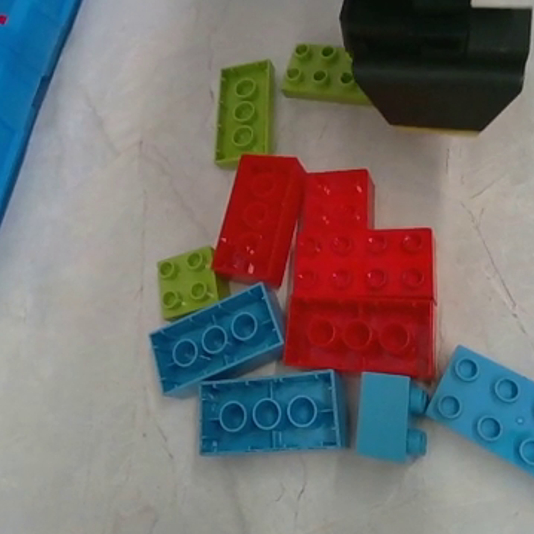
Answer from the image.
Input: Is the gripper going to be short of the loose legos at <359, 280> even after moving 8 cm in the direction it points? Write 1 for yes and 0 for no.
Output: 1
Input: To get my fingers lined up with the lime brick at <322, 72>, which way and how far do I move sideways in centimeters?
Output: right: 3.8
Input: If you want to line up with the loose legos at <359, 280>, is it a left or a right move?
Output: right
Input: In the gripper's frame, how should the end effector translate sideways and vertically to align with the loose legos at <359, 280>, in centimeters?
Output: right: 4.7 / down: 7.8
